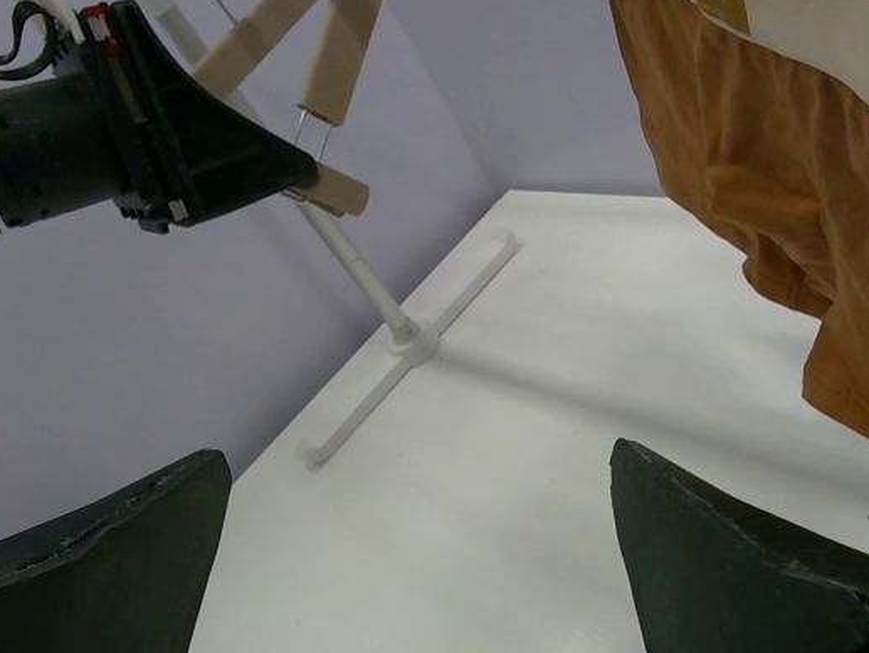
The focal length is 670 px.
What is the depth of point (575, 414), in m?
0.591
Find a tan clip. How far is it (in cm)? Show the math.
Position in the image: (345, 21)
Edge pixels: (321, 33), (366, 47)
Size in pixels = sqrt((366 - 321)**2 + (47 - 33)**2) = 47 px
Actual size ~ 2.6 cm
Distance from the camera = focal length * actual size / size in pixels = 670 * 2.6 / 47 = 37.1 cm
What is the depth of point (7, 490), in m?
0.693
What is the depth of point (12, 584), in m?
0.076
